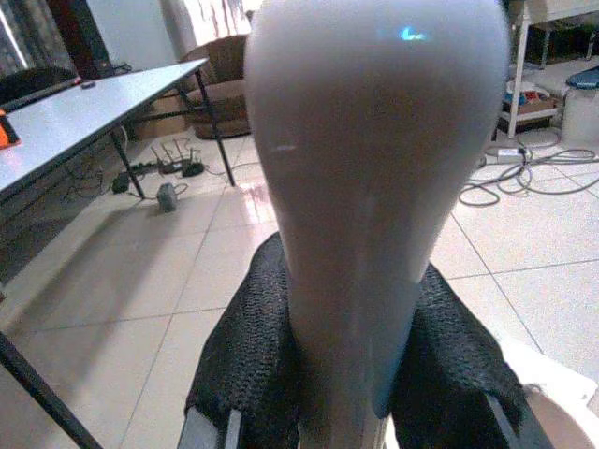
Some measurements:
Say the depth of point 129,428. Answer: 92.0 cm
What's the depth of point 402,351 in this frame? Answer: 6.1 cm
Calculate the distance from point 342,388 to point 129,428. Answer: 106.4 cm
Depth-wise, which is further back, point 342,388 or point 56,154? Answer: point 56,154
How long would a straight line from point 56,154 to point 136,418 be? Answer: 65.2 cm
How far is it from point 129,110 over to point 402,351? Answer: 114.9 cm
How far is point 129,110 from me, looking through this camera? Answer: 104.4 cm
